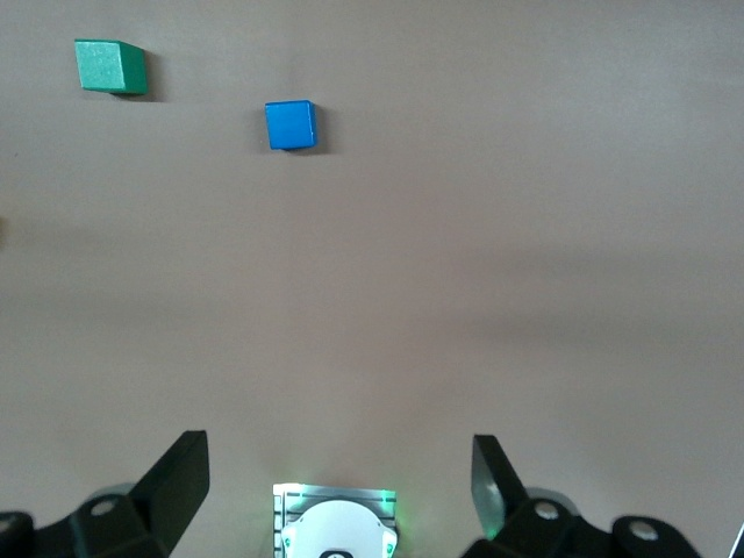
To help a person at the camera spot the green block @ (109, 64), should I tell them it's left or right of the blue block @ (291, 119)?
left

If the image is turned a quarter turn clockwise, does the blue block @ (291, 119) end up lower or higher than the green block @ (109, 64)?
lower

